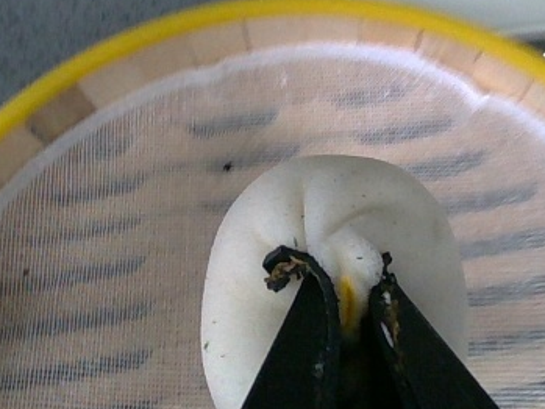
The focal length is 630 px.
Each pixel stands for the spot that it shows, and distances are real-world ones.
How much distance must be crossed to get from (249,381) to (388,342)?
2.7 centimetres

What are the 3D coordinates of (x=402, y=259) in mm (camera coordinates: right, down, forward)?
(20, 8, 97)

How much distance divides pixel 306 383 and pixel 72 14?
0.22 meters

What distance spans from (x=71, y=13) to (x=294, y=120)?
11.7 centimetres

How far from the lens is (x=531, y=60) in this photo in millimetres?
160

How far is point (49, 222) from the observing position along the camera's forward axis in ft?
0.62

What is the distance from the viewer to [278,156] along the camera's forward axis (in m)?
0.19

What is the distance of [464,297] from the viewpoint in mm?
105

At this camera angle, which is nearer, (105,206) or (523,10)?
(105,206)

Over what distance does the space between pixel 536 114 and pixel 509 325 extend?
0.190 feet

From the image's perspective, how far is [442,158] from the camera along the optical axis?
188 millimetres

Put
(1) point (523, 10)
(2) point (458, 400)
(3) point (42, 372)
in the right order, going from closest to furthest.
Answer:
(2) point (458, 400), (3) point (42, 372), (1) point (523, 10)

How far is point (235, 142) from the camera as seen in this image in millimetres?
197

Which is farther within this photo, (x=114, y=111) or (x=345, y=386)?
(x=114, y=111)

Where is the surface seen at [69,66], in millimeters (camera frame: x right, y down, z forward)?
(-57, -39, 172)

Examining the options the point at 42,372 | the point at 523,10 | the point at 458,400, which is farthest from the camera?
the point at 523,10

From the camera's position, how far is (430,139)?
190mm

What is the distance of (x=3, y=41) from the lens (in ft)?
0.83

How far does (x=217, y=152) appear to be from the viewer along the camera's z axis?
196mm

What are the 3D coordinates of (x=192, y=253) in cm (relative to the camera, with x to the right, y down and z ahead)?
(-2.4, 1.4, 18.8)

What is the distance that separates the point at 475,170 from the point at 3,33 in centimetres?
19.4

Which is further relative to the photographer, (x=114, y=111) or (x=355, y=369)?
(x=114, y=111)

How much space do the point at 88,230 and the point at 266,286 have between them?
0.11 metres
